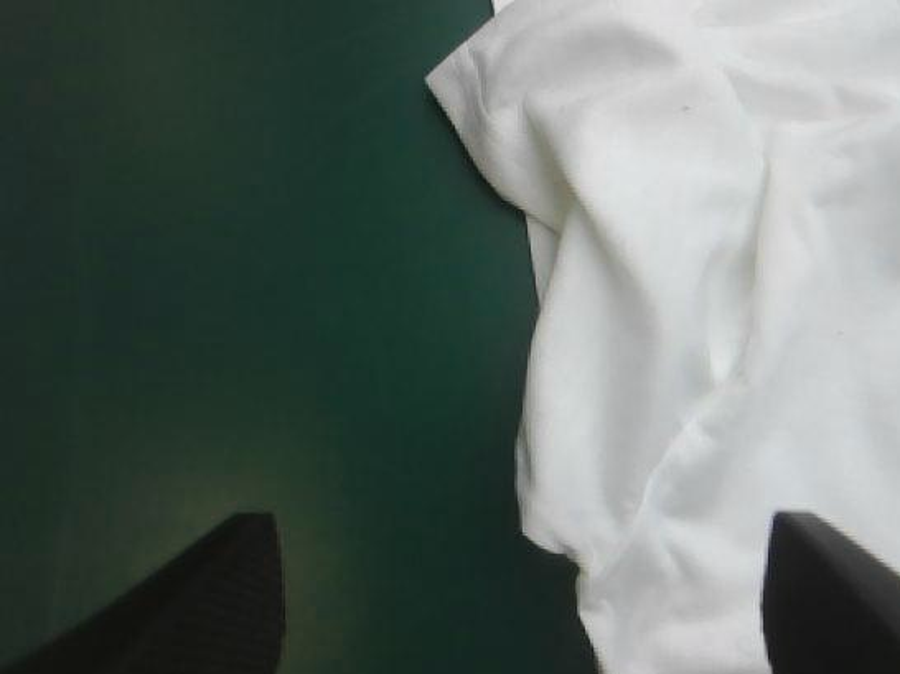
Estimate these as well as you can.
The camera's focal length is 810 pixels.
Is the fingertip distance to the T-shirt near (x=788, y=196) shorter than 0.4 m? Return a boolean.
True
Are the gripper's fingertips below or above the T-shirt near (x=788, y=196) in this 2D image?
Below
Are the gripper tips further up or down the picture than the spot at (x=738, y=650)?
Up
